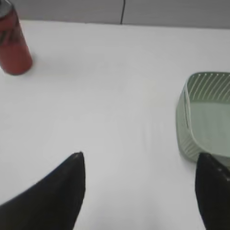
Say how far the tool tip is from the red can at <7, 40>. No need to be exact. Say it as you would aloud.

forty centimetres

